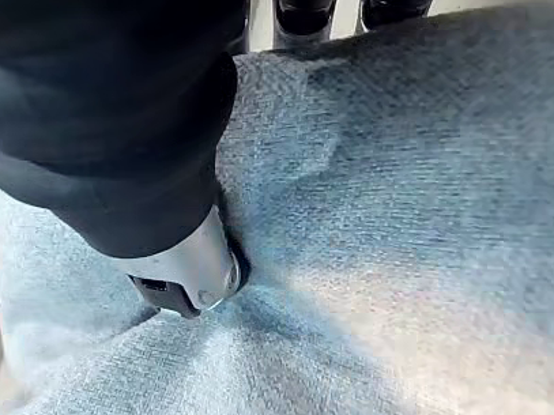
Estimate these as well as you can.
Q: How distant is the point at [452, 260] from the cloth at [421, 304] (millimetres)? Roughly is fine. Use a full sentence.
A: The distance from the cloth at [421, 304] to the point at [452, 260] is 11 millimeters.
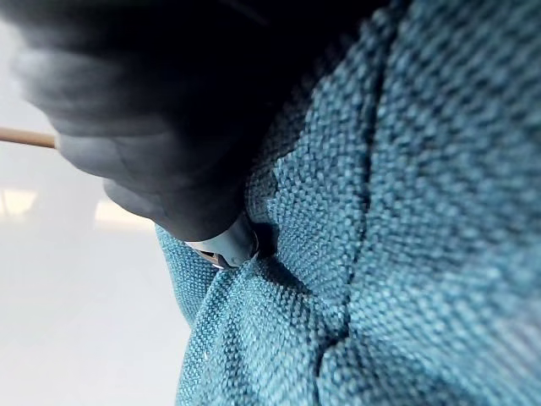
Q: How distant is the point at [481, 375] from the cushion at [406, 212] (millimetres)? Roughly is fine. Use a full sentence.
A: The distance from the cushion at [406, 212] to the point at [481, 375] is 23 millimeters.
